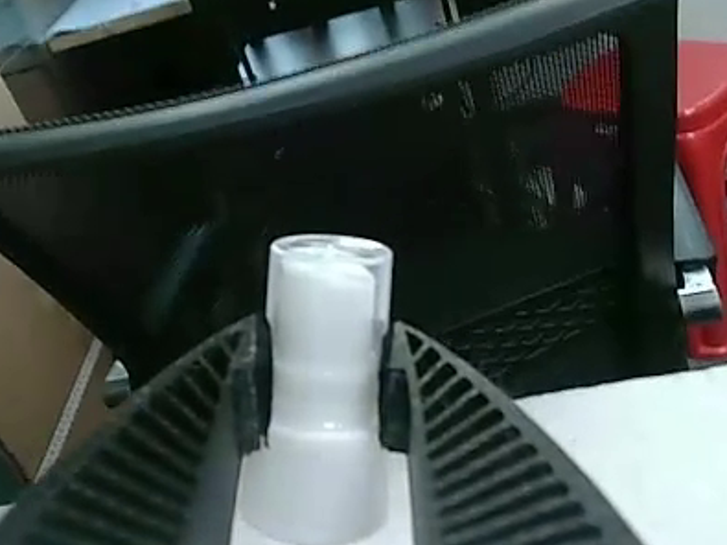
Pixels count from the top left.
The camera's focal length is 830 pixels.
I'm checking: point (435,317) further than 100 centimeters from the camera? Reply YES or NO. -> NO
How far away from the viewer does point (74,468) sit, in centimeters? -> 9.6 centimeters from the camera.
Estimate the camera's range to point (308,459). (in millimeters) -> It's roughly 138 millimeters from the lens.
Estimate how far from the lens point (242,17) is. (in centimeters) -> About 117.4 centimeters from the camera.
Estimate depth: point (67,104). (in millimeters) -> The camera is 1727 millimeters from point (67,104).
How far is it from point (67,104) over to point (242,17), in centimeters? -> approx 70.9 centimeters
